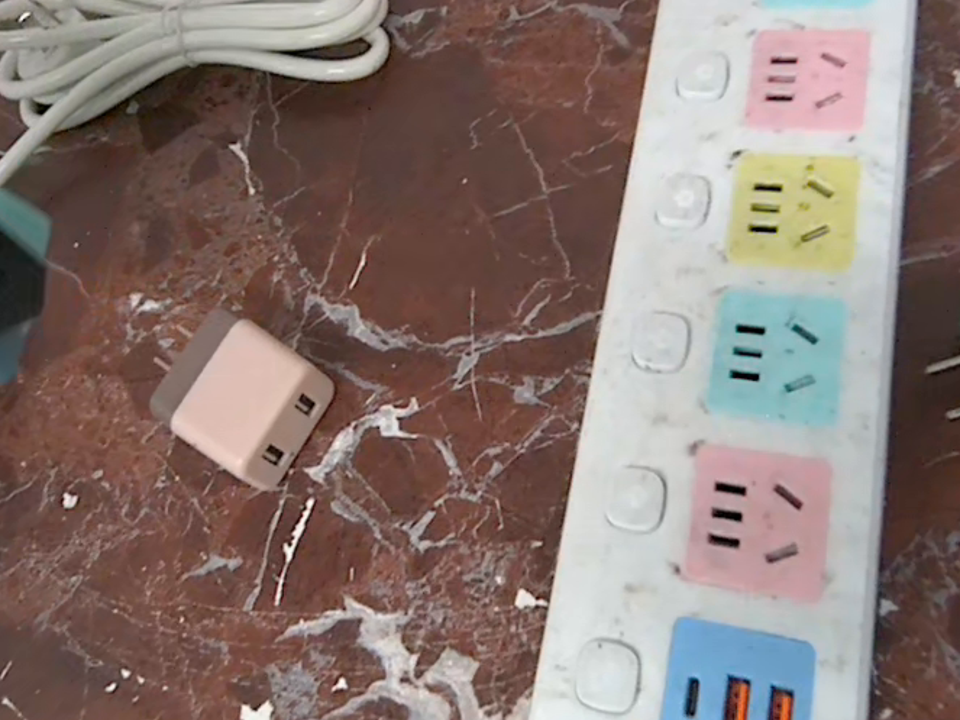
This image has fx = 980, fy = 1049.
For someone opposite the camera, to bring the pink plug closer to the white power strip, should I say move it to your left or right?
left
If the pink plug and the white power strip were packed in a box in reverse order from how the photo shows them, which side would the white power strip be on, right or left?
left
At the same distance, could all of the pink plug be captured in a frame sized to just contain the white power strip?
yes
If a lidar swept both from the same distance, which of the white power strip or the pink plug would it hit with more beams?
the white power strip
